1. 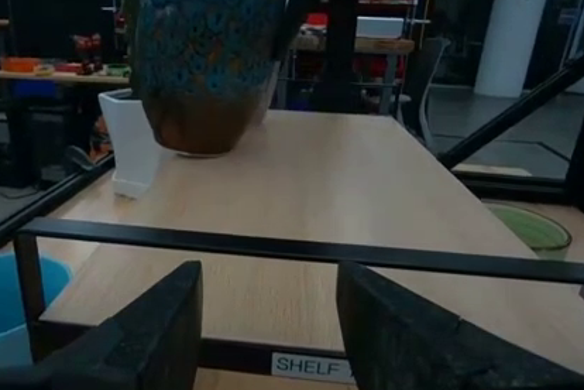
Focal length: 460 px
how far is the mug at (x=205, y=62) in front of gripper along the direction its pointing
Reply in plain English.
For the fingertips to be even with the mug at (x=205, y=62), the arm must advance 20.9 cm.

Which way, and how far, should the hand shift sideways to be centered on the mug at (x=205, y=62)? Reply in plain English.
I need to move sideways to line up with the mug at (x=205, y=62), and the move is 3.1 cm to the left.

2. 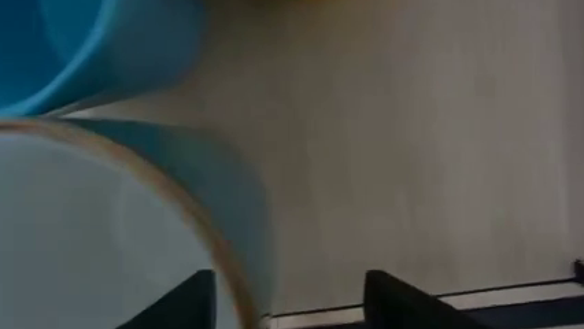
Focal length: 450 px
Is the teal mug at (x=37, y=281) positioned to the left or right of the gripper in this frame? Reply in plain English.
With respect to the fingers, the teal mug at (x=37, y=281) is located on the left.

